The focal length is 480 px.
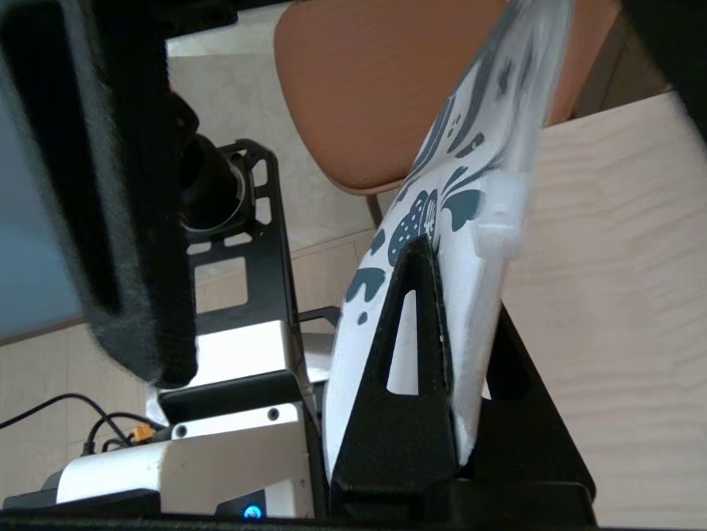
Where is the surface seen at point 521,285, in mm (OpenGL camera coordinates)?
(108, -13, -293)

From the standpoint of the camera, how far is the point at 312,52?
0.821 meters

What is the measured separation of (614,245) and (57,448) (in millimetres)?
1515

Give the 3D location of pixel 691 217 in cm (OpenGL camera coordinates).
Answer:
(21.1, 3.0, -27.6)

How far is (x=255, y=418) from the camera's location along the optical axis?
1.633 feet

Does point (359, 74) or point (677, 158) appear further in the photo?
point (359, 74)

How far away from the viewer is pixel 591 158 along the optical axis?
0.969 ft

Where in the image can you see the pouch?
(466, 184)

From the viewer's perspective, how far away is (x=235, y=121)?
1614mm

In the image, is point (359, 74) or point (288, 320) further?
point (359, 74)

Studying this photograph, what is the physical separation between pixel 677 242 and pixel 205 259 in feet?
1.563

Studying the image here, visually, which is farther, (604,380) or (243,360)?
(243,360)

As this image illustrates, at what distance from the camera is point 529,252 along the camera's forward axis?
296mm

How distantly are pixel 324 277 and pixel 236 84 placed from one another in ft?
2.729

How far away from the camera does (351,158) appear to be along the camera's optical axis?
0.717 meters

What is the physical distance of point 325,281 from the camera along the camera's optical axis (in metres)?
1.276

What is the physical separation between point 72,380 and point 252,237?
3.644ft

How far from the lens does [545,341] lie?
28.1cm
